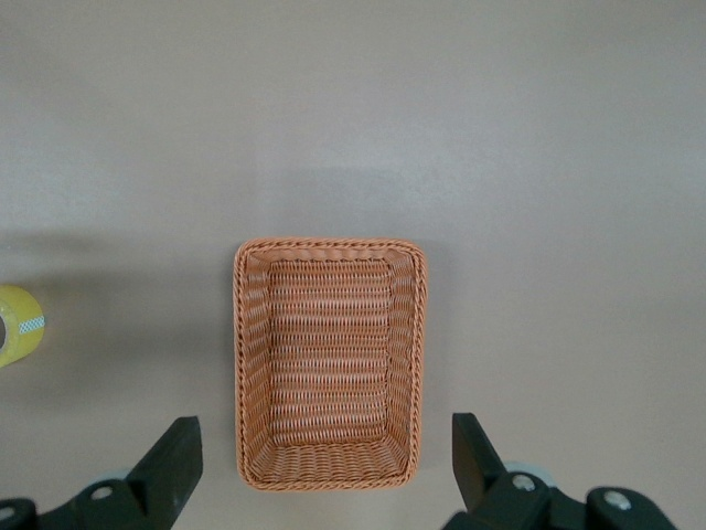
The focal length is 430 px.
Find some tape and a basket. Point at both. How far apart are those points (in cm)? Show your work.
Tape: pixel (20, 311), depth ~ 54.5 cm
Basket: pixel (329, 309), depth ~ 59.4 cm
Gap in the image plane ~ 39.6 cm
Depth gap = 59.4 - 54.5 = 4.9 cm
Total distance = sqrt(gap in the image plane**2 + depth gap**2) = sqrt(39.6**2 + 4.9**2) = 39.9 cm
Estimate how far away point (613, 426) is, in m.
0.64
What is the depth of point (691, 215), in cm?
60.6
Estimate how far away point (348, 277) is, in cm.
59.0
